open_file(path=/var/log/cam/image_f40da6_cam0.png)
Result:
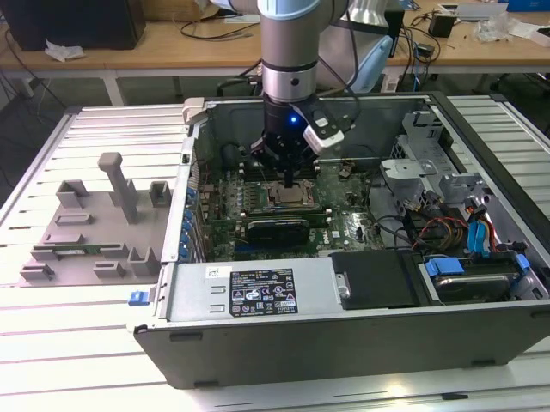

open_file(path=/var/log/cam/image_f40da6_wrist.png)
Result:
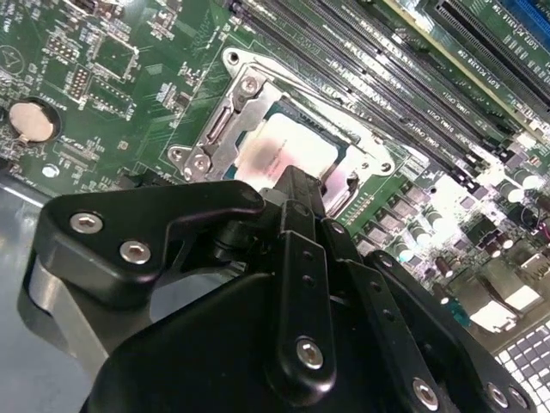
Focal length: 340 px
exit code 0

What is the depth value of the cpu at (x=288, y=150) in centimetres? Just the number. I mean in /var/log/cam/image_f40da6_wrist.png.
16.7
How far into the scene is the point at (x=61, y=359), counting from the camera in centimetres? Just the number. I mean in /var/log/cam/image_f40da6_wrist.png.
26.5
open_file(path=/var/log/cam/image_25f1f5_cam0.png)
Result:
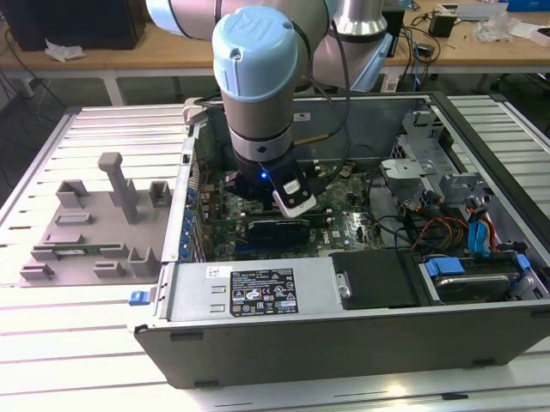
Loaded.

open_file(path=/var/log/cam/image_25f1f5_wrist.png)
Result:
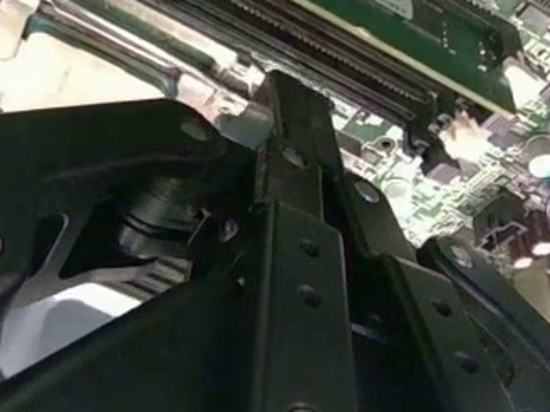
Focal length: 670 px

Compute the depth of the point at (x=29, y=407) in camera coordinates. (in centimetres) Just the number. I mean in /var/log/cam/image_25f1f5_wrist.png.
6.3
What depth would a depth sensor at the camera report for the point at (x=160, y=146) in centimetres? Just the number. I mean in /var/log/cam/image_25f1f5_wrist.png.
10.7
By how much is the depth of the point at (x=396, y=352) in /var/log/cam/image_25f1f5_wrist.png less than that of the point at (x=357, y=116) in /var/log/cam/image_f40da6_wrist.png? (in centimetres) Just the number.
7.4
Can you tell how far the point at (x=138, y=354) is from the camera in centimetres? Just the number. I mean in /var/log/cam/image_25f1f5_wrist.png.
7.4
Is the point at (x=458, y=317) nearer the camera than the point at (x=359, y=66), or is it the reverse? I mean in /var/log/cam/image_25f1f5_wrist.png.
point at (x=458, y=317)
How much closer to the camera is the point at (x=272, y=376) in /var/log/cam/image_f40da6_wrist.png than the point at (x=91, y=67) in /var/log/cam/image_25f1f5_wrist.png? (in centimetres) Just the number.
10.9
